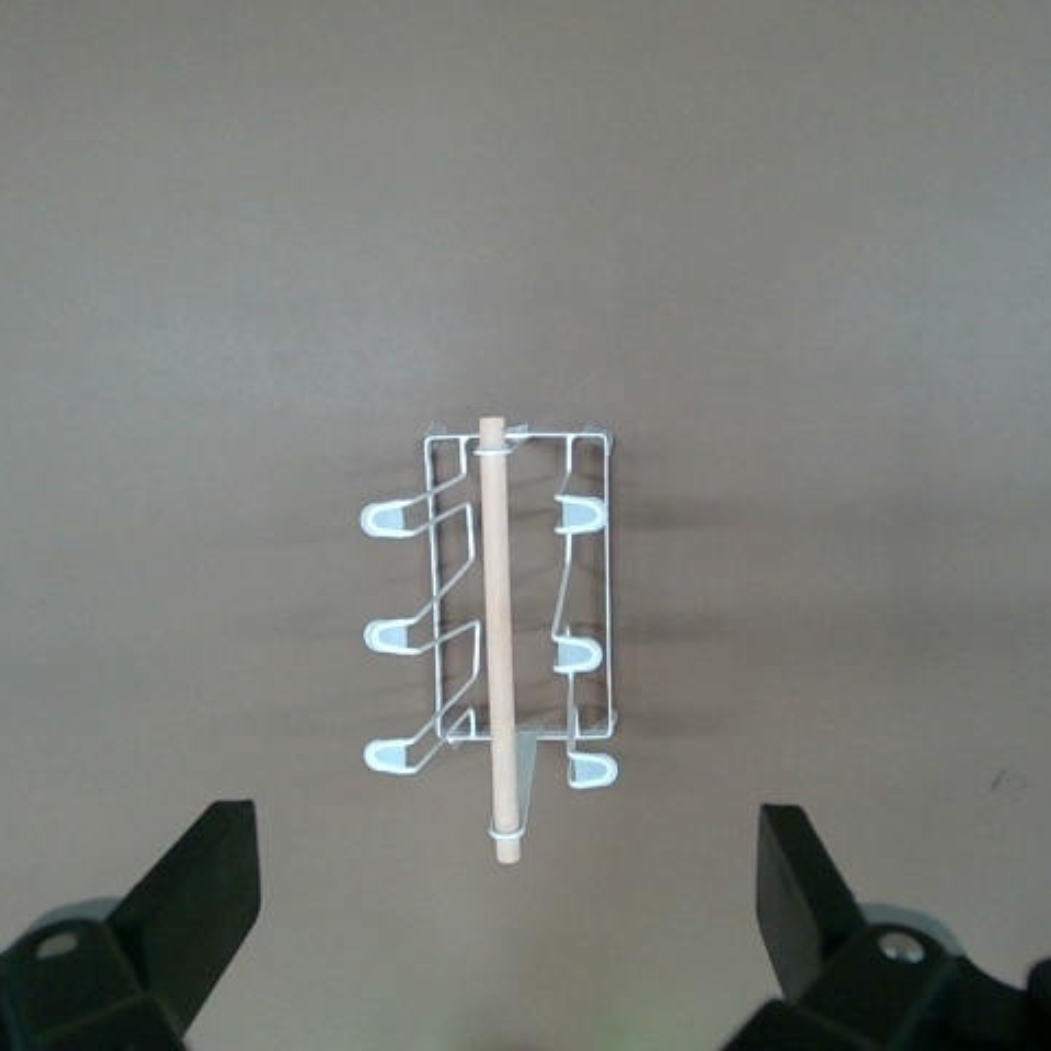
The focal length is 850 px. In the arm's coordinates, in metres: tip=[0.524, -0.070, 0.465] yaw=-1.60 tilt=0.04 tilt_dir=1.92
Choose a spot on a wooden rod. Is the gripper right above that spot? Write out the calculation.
Wooden rod: at (493, 425)
Going straight down, the gripper lands at: (569, 555)
Offset right in the picture: about -0.034 m
Offset up in the picture: about 0.091 m
Picture right, in the arm's axes = (cos(yaw), sin(yaw)) = (cos(-1.60), sin(-1.60)) = (-0.029, -1.000)
Picture up, in the arm's axes = (-sin(yaw), cos(yaw)) = (1.000, -0.029)
Move = offset right * picture right + offset up * picture up = -0.034 * (-0.029, -1.000) + 0.091 * (1.000, -0.029) = (0.092, 0.031) m
Goal = tip + move = (0.524, -0.070) + (0.092, 0.031) = (0.616, -0.039) m
Distance to move = sqrt(0.092^2 + 0.031^2) = 0.097 m
Lined up (within 0.02 m)? 0.097 >= 0.02, so no
